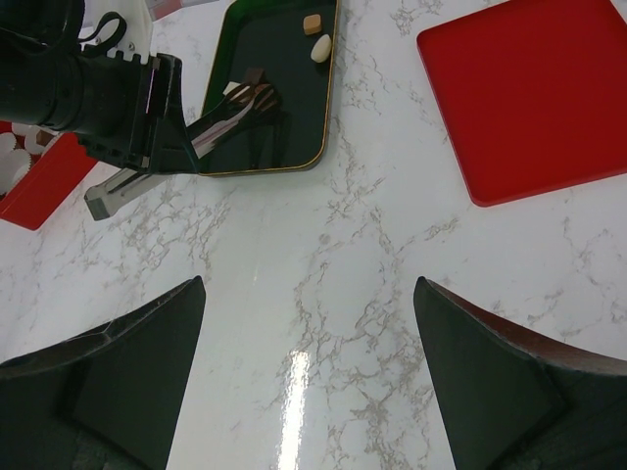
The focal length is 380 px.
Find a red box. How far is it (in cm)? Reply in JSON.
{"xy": [62, 168], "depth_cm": 55.0}
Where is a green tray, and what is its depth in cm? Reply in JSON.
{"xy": [262, 36], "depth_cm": 57.0}
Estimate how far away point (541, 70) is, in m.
0.414
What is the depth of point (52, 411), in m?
0.064
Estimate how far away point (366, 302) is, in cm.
38.4
